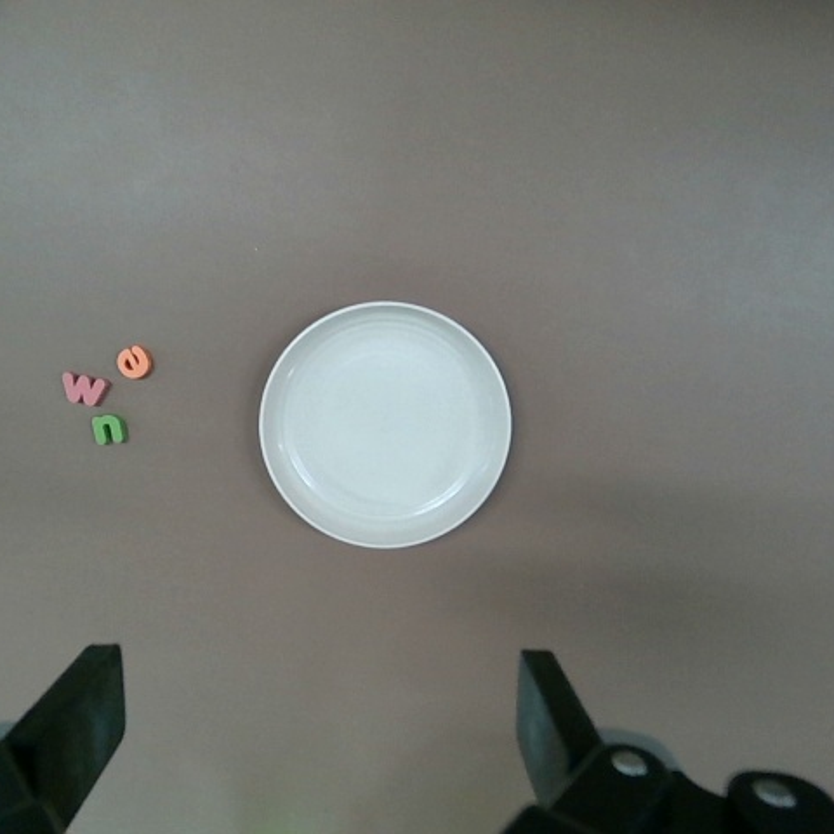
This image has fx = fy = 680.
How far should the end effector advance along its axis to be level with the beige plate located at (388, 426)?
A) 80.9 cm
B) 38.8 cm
B)

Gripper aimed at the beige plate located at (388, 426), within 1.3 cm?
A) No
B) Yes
A)

